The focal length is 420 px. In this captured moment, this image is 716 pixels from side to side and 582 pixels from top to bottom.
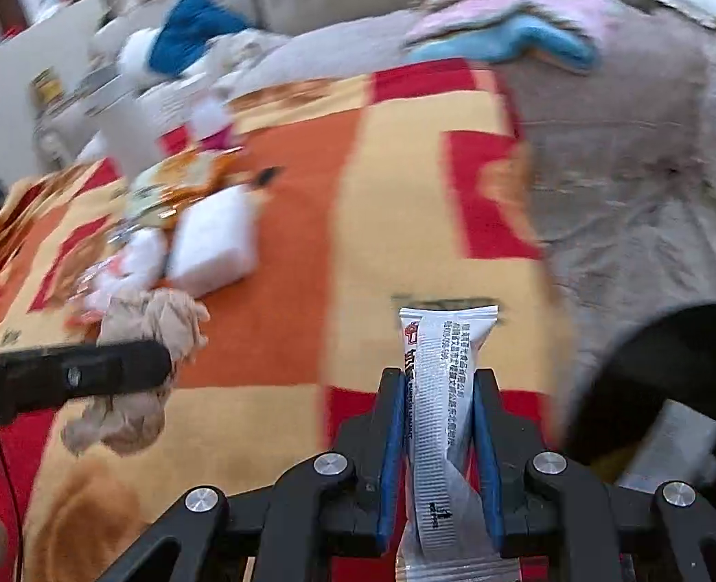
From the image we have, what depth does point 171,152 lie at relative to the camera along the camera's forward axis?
0.546 meters

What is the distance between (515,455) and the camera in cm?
7.9

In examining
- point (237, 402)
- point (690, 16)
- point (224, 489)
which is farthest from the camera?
point (690, 16)

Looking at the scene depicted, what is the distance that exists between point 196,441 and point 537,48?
92.4cm

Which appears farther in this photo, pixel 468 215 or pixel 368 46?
pixel 368 46

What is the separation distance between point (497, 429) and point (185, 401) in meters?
0.204

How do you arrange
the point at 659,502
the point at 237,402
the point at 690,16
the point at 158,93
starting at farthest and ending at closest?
the point at 158,93, the point at 690,16, the point at 237,402, the point at 659,502

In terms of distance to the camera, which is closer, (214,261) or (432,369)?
(432,369)

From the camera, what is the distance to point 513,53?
30.45 inches

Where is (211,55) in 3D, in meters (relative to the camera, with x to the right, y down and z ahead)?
(-0.546, -0.806, 1.260)

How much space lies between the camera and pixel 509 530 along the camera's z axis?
63mm

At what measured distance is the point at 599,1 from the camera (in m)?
0.693

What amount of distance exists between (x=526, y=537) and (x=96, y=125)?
1.760 feet

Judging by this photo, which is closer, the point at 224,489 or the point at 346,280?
the point at 224,489

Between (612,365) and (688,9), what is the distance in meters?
1.313

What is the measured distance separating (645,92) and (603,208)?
0.316 m

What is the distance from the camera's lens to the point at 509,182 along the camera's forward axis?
0.289 metres

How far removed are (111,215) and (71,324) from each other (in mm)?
194

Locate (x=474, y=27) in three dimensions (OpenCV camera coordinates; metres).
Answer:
(0.240, -0.592, 0.791)

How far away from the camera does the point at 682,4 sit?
2.561ft

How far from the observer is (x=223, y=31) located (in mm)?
1461

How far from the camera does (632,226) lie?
0.830m

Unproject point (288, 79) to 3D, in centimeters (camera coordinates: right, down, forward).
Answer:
(-20.7, -56.6, 104.3)
